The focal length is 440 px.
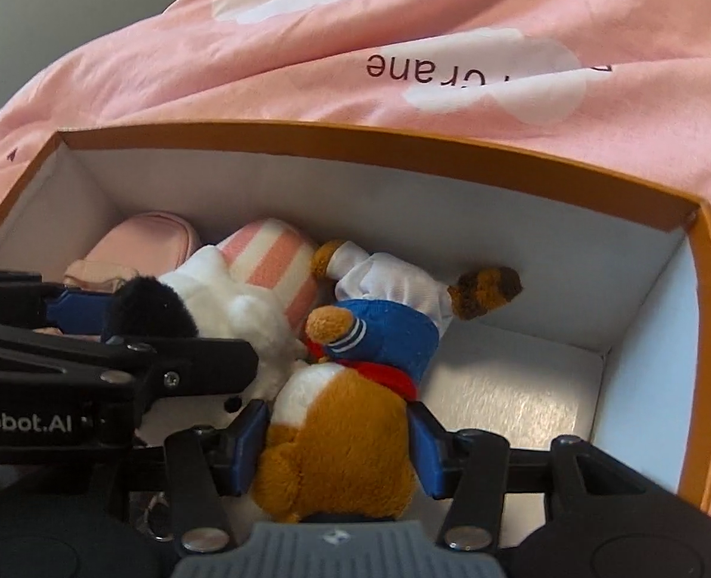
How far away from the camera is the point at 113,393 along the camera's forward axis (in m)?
0.087

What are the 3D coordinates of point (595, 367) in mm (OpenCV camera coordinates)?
(112, 35, 185)

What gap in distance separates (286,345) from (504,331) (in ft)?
0.339

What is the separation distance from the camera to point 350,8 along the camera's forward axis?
11.34 inches

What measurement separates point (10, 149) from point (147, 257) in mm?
287

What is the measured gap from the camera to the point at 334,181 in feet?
0.525

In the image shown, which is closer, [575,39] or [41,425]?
[41,425]

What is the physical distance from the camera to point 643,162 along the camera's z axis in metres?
0.203

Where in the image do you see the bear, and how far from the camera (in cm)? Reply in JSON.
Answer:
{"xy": [345, 422], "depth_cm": 11.9}

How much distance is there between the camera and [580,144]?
8.87 inches

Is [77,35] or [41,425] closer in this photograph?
[41,425]

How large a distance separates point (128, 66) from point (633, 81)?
0.395 metres

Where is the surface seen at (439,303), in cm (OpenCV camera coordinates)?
(3.1, 0.5, 16.6)

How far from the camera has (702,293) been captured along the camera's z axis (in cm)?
9.5

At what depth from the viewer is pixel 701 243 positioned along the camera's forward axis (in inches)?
3.85

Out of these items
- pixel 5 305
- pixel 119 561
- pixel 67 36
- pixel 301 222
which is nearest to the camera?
pixel 119 561

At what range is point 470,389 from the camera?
0.195m

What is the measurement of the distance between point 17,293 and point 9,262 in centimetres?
7.8
